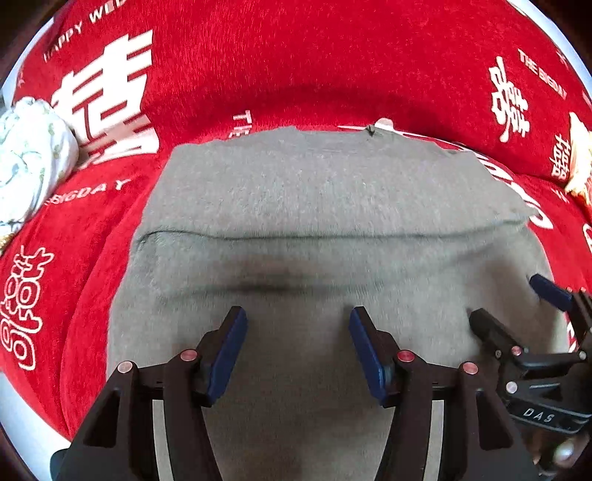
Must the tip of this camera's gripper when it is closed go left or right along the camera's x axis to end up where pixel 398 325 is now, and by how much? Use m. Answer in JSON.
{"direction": "right", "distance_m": 0.059}

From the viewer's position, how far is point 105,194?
0.245 metres

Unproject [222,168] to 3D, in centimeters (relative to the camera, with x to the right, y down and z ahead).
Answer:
(-7.5, -8.3, 20.7)

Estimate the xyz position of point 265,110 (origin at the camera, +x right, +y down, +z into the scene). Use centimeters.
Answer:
(-5.5, -24.1, 33.4)

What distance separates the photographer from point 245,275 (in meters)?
0.136

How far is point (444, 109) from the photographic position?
287mm

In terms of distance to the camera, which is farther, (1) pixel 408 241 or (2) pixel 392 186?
(2) pixel 392 186

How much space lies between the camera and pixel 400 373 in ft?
0.222

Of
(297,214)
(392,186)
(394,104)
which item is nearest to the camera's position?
(297,214)

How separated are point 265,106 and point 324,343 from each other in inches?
14.43

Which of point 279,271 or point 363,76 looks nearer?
point 279,271

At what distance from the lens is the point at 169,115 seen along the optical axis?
0.309 metres

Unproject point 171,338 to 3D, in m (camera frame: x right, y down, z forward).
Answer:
(-0.076, 0.051, 0.114)

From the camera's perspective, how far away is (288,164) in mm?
212

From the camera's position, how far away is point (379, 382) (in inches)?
2.62

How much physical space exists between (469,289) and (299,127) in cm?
33.4

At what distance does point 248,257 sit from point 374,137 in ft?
0.859

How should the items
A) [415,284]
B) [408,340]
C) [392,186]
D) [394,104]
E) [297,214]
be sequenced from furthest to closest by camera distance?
[394,104] → [392,186] → [297,214] → [415,284] → [408,340]

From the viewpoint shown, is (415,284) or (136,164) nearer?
(415,284)

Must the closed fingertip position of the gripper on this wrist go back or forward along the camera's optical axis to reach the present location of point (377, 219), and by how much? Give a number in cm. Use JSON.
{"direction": "forward", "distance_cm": 2.3}

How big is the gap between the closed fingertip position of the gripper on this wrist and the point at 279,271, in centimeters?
2.7

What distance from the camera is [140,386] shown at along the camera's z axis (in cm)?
5.8

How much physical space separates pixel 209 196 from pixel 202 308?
92mm

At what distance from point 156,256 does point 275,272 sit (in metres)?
0.086

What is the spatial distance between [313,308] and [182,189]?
15.0 centimetres

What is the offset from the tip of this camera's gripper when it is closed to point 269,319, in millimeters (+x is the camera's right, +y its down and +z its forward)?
(-15, 2, -8)

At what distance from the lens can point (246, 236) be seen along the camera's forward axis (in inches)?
5.78
